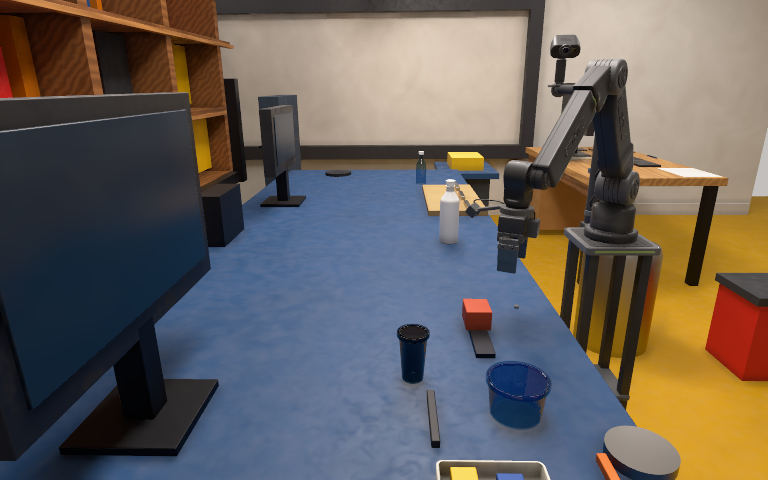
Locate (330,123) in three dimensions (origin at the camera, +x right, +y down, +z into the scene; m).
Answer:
(-0.535, -1.165, 4.812)

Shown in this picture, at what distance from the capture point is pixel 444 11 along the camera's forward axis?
4.452 m

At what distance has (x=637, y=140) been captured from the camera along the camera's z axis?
15.742ft

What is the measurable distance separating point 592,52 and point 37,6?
172.27 inches

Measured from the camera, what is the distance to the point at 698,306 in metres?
2.950

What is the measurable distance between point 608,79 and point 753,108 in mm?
4883

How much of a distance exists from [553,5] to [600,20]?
0.465 metres

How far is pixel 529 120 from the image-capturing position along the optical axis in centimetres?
466.2

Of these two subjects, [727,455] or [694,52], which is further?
[694,52]

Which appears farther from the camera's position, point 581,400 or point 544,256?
point 544,256

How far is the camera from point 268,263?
4.952ft

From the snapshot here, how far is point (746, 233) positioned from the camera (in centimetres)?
435.6

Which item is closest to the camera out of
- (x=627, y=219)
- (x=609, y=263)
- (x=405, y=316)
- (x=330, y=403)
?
(x=330, y=403)

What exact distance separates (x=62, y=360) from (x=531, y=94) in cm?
466.0

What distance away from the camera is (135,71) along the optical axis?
2906 millimetres

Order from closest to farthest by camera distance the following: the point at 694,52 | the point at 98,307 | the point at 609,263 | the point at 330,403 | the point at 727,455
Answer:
the point at 98,307
the point at 330,403
the point at 727,455
the point at 609,263
the point at 694,52

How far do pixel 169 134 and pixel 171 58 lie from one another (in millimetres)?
2460

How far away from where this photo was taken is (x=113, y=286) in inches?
26.13

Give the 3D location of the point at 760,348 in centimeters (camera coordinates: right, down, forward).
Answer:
(168.8, 48.6, 215.7)

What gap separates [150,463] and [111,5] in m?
2.957

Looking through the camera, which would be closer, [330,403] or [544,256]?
[330,403]

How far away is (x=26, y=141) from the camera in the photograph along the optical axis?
20.01 inches

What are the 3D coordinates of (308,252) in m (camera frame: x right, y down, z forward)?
(-0.252, 0.042, 1.606)
